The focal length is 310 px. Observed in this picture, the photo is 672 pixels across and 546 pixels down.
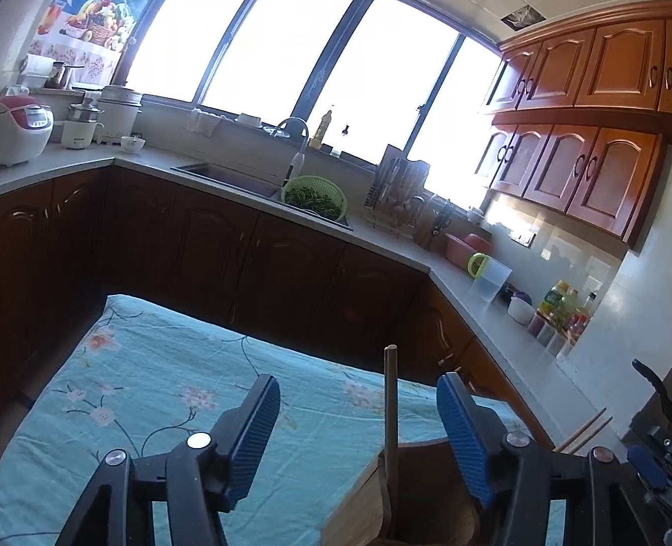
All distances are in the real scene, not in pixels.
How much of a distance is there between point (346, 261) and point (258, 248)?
1.137 feet

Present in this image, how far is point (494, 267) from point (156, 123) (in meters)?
2.054

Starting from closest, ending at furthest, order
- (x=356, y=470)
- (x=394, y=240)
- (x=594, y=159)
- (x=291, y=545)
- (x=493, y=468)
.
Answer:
(x=493, y=468)
(x=291, y=545)
(x=356, y=470)
(x=594, y=159)
(x=394, y=240)

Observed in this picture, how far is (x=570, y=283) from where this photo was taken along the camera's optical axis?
44.32 inches

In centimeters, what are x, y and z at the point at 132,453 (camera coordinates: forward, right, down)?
(21.4, -19.2, 15.9)

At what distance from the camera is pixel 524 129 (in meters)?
1.414

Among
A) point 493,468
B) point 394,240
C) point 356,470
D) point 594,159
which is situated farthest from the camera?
point 394,240

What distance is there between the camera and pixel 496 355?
759mm

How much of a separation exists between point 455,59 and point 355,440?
2.217 m

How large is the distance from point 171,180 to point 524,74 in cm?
189.5

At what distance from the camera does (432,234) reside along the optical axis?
172.1 cm

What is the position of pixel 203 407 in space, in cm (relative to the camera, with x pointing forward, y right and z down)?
(30.4, -14.8, 14.3)

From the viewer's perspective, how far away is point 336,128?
70.10 inches

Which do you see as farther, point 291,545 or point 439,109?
point 439,109

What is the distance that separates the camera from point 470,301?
108.5cm

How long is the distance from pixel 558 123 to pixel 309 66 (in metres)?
1.486

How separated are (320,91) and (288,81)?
23.4 cm

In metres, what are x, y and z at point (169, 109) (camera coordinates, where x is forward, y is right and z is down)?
(1.599, -1.043, -1.033)

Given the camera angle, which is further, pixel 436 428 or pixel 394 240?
pixel 394 240

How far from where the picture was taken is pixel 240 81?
5.718ft

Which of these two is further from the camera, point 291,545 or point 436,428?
point 436,428

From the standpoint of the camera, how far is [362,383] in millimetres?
455

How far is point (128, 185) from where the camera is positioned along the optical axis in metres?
1.064
